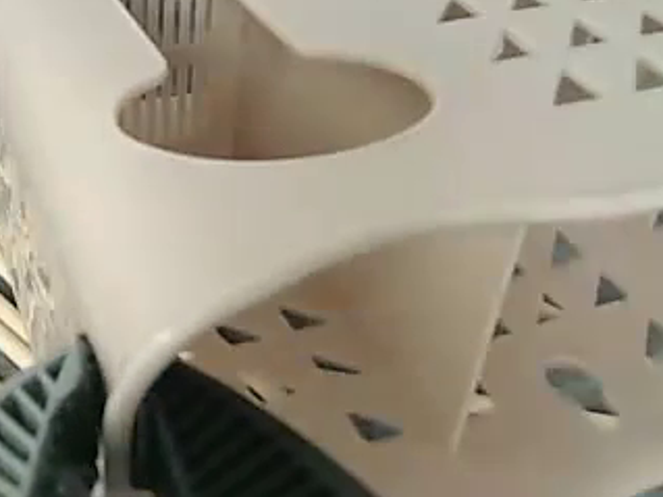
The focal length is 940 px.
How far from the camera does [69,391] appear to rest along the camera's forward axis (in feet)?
0.36

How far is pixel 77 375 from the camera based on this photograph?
0.11 meters

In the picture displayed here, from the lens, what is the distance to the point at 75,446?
0.11 meters

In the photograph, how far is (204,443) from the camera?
0.344 feet

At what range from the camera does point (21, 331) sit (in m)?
0.24

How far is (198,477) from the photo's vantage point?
99mm

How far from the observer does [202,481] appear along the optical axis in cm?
9.9

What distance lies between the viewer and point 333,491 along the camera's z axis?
9.8 centimetres

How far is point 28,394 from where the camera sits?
10.9 cm
